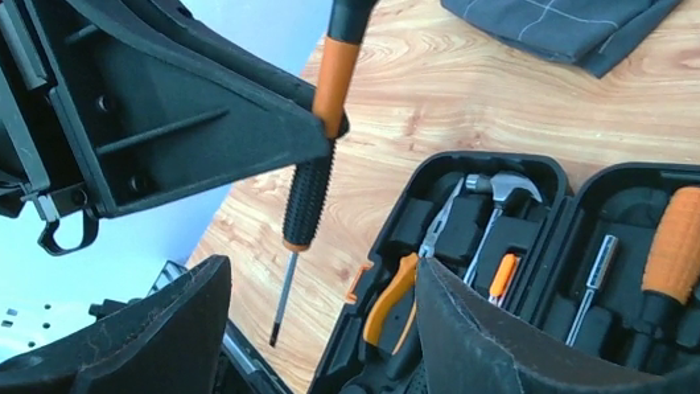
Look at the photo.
### If you traced a finger across the picture starting from its left side, would it hit the orange-handled screwdriver seen at (692,220) after the slim screwdriver seen at (354,0)?
yes

### In a re-render with exponential distance fog, which would show stronger contrast, the slim screwdriver seen at (354,0) or the orange-handled screwdriver seen at (692,220)?
the slim screwdriver

### Would shifting the slim screwdriver seen at (354,0) a little to the right in the picture bring it closer to the orange-handled screwdriver seen at (692,220) there?
yes

